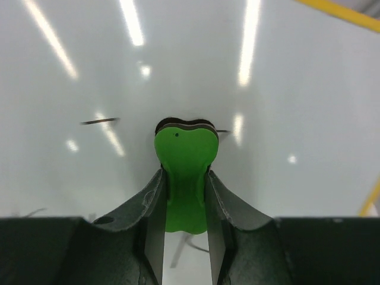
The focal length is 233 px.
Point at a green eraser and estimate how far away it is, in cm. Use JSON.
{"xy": [184, 152], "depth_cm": 13.7}
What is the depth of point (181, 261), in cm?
18.9
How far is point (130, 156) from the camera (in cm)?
15.4
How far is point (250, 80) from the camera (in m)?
0.146
